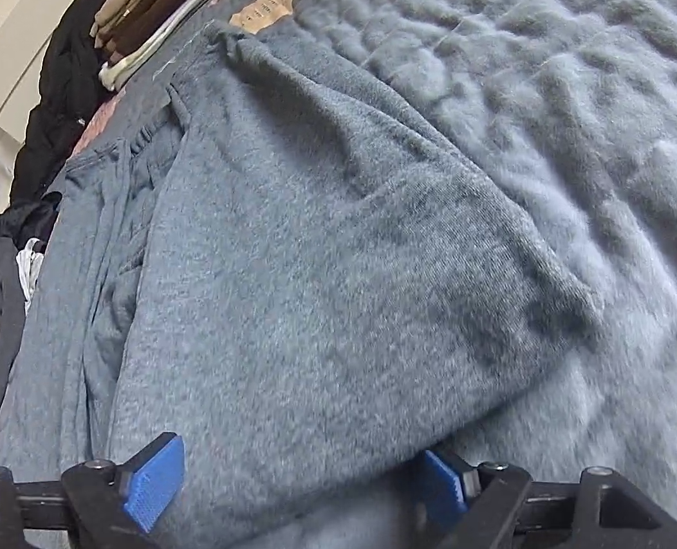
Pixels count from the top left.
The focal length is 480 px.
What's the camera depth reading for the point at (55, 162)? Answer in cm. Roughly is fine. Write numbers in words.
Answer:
one hundred seventeen centimetres
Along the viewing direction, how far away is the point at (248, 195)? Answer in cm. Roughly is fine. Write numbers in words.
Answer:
twenty-five centimetres
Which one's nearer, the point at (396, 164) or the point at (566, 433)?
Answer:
the point at (566, 433)
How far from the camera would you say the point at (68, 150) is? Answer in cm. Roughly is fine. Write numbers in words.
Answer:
one hundred fifteen centimetres
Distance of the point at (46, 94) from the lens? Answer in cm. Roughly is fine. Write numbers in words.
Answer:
one hundred ten centimetres
